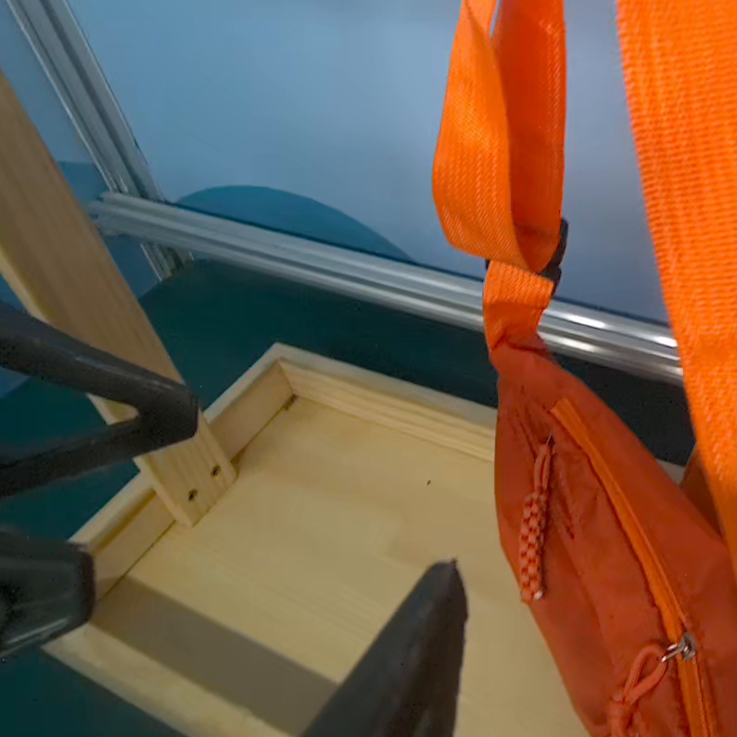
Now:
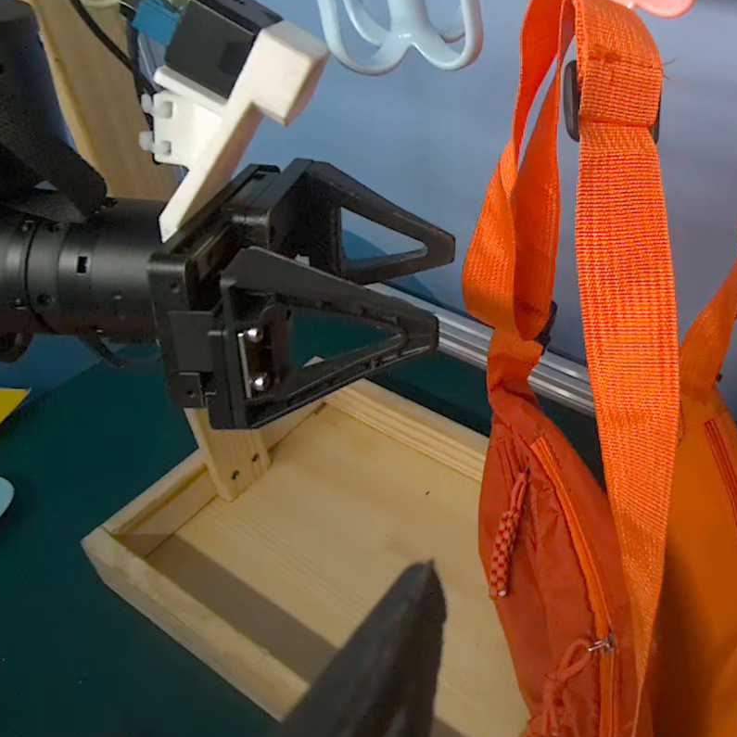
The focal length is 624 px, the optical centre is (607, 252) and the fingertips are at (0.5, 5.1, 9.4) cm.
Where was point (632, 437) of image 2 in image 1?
out of view
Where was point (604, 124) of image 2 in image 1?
out of view
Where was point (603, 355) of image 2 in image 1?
[683, 248]
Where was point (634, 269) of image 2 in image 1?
[724, 95]
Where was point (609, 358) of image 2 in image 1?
[693, 252]
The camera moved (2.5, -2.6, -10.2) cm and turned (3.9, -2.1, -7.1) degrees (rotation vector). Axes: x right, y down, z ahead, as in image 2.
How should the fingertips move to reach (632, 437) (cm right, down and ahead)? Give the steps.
In image 1: out of view, so can't triangulate
Depth by eye ≈ 24.9 cm
Right of the camera ≈ 1.0 cm
Down from the camera ≈ 6.9 cm
Offset = (right, down, depth) − fingertips = (1.0, 6.9, 24.9) − (0.5, 5.1, 9.4) = (0.5, 1.8, 15.5) cm
If I closed now, would that point be between the fingertips? no
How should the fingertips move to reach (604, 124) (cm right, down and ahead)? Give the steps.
In image 1: out of view, so can't triangulate
Depth by eye ≈ 23.7 cm
Right of the camera ≈ -0.1 cm
Down from the camera ≈ -4.5 cm
Offset = (right, down, depth) − fingertips = (-0.1, -4.5, 23.7) − (0.5, 5.1, 9.4) = (-0.6, -9.6, 14.3) cm
If I closed now, would that point be between the fingertips? no
